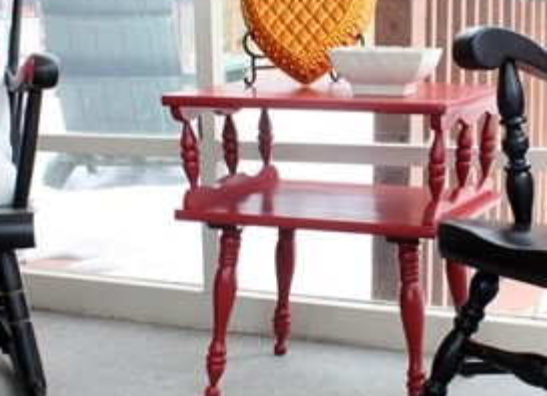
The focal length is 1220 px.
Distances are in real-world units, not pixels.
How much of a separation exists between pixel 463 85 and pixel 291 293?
2.18 feet

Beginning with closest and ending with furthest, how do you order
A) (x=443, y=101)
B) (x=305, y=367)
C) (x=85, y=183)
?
(x=443, y=101)
(x=305, y=367)
(x=85, y=183)

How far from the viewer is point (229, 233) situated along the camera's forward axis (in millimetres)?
2201

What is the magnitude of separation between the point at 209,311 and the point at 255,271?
137mm

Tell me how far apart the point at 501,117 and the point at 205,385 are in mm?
862

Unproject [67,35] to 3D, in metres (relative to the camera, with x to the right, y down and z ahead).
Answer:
(-0.48, -0.38, 2.84)

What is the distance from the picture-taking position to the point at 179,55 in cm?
272

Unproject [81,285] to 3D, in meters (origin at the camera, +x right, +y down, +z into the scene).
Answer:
(-0.45, 0.20, 2.87)

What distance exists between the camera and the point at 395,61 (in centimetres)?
209

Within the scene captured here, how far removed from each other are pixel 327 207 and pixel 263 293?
0.55m

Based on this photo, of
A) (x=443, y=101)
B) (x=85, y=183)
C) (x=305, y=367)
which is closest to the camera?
(x=443, y=101)

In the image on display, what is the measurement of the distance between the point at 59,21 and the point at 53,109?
0.21 m

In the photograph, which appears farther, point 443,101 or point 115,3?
point 115,3

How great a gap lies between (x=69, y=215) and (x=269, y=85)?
803mm

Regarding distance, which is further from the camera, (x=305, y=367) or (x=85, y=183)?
(x=85, y=183)

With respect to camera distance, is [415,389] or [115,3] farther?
[115,3]

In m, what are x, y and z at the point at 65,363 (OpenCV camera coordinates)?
(-0.42, 0.33, 2.48)

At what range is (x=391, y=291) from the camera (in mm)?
2640

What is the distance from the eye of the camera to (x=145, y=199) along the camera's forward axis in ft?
9.26

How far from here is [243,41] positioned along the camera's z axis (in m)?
2.35

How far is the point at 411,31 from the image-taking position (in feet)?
8.24

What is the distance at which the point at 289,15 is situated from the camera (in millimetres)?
2256

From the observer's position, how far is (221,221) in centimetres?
218
